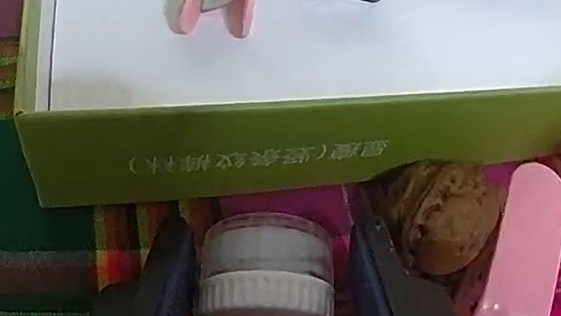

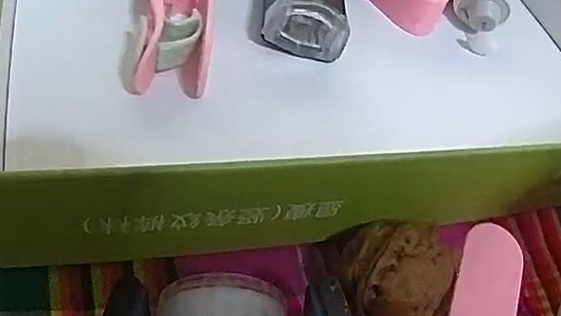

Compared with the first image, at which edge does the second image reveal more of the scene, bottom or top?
Top
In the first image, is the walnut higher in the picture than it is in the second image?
Yes
